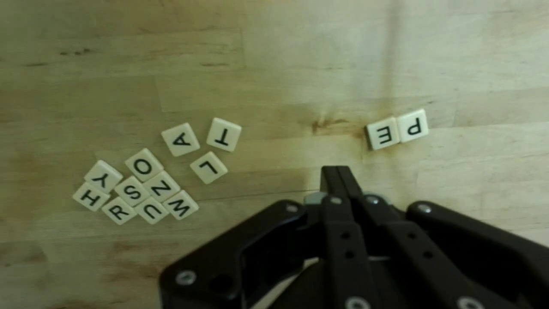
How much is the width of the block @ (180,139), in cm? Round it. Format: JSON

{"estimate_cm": 2}

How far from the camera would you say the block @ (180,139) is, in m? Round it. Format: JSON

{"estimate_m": 0.20}

